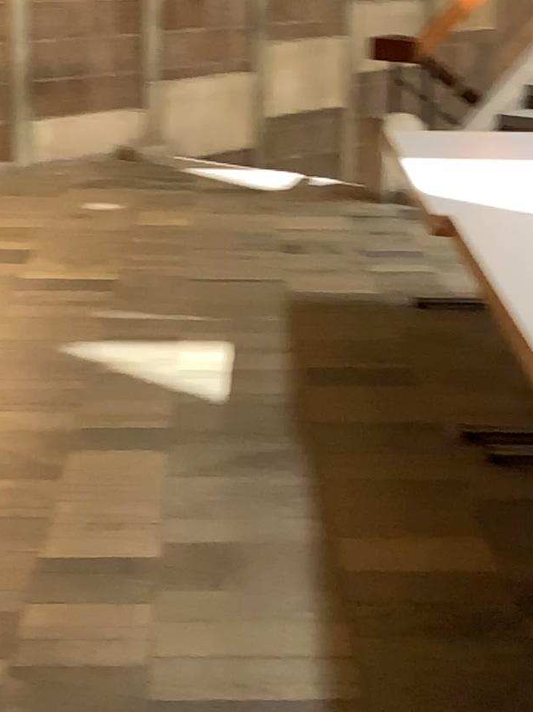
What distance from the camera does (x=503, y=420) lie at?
4.41 meters

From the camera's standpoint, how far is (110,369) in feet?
15.9

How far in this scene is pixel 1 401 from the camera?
14.8 feet

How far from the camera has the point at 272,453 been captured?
4.15m

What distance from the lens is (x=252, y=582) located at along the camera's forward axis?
133 inches

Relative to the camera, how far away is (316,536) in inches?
142

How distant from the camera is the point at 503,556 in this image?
3.52 metres
